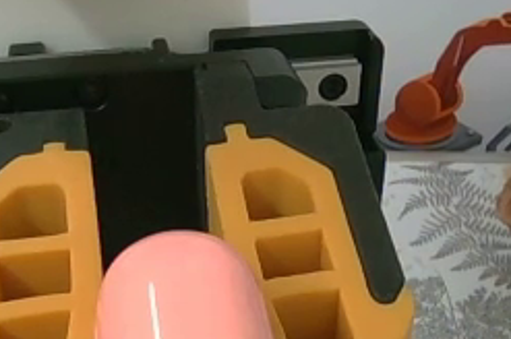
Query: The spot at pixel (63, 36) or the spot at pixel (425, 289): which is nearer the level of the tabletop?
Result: spot at pixel (425, 289)
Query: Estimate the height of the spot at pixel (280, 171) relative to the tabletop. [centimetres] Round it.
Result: 36
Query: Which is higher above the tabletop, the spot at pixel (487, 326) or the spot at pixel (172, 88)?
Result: spot at pixel (172, 88)
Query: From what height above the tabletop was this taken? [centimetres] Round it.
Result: 44
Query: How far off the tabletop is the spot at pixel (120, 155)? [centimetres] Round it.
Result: 34
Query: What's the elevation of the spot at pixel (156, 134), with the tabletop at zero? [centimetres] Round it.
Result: 34
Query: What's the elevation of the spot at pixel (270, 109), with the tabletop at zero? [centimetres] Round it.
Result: 35
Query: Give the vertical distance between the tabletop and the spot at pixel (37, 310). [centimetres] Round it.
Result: 35
